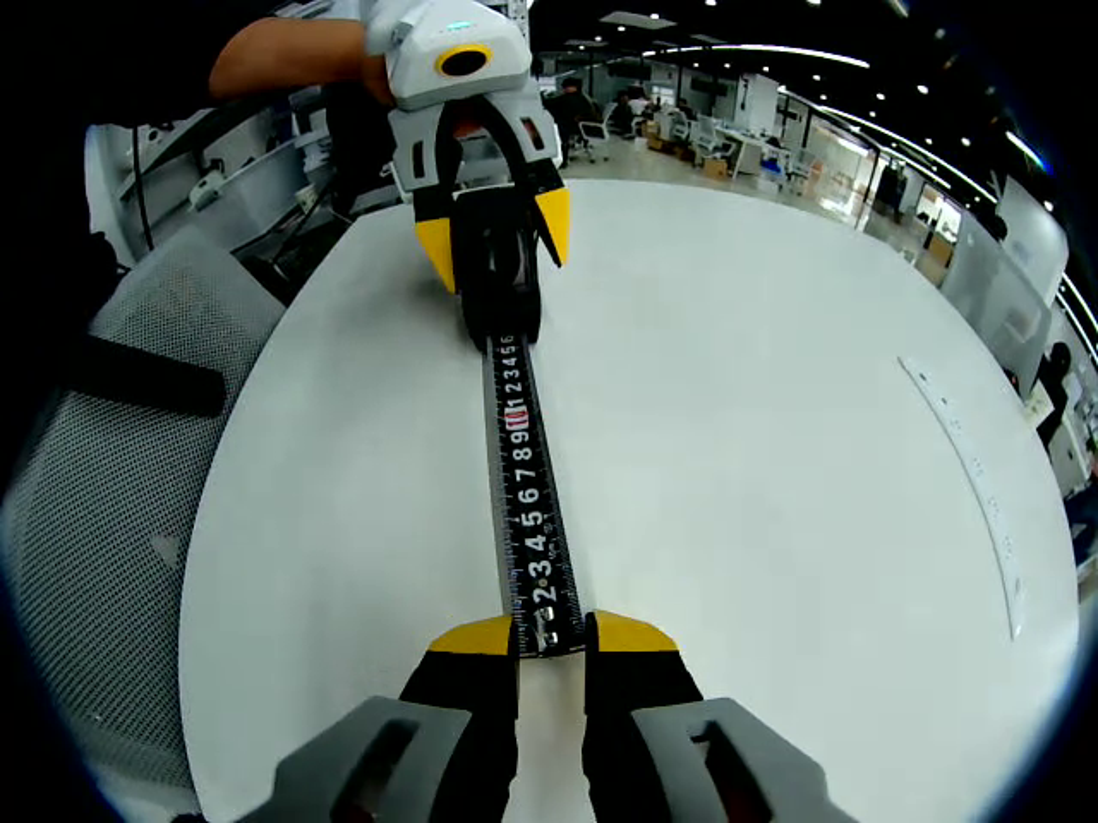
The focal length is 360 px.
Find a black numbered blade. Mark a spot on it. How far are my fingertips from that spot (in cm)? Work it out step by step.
Where the fingertips would meet: at (565, 602), depth ≈ 12.5 cm
Black numbered blade: at (546, 612), depth ≈ 11.5 cm
Ahead = object depth − fingertip depth = 11.5 − 12.5 = -1.0 cm
Right of the fingertips ≈ -0.7 cm
Down from the fingertips ≈ -0.1 cm
Total distance = √(ahead² + right² + down²) = √((-1.0)² + (-0.7)² + (-0.1)²) = 1.2 cm
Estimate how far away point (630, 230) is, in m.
0.331
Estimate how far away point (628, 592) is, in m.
0.138
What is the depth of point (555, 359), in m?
0.215
